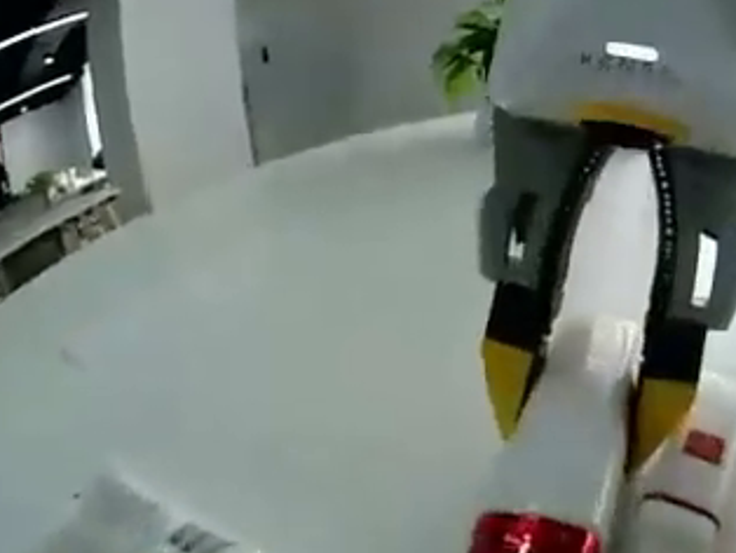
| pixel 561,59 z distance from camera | 90 mm |
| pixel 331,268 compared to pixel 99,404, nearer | pixel 99,404 |
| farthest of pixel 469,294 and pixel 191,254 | pixel 191,254 |
